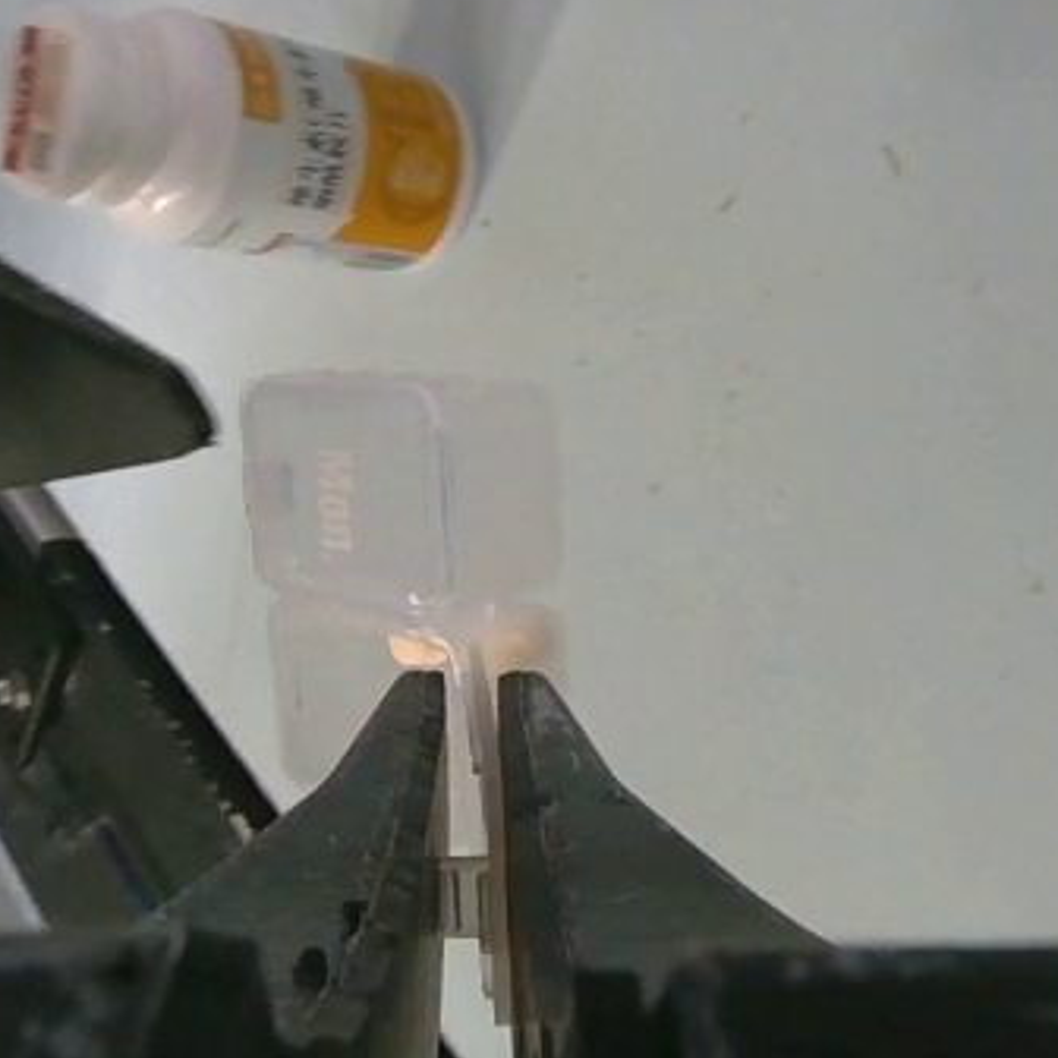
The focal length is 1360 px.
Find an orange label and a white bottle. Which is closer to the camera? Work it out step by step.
Orange label: at (417, 149), depth ≈ 31.8 cm
White bottle: at (250, 143), depth ≈ 28.7 cm
Compare the depths: 28.7 < 31.8
Closer to the camera: white bottle
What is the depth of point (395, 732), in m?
0.117
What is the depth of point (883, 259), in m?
0.259
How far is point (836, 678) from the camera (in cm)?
26.9
